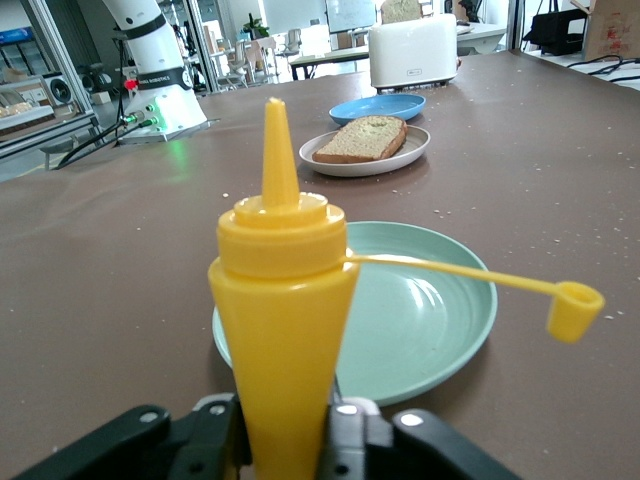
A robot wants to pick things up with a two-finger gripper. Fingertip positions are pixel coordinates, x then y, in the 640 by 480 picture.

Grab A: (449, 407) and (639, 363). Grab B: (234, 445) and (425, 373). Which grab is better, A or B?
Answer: A

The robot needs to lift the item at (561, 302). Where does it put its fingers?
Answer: [[484, 394], [603, 370]]

